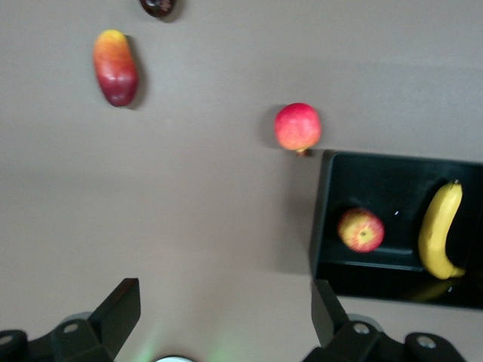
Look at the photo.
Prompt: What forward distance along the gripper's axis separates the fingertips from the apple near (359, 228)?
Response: 12.7 in.

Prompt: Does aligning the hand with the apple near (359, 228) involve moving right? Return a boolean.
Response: True

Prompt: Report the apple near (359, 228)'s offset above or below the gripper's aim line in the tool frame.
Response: Down 1.6 in.

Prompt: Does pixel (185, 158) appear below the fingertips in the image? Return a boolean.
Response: False.

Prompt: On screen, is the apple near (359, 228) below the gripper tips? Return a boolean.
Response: False.

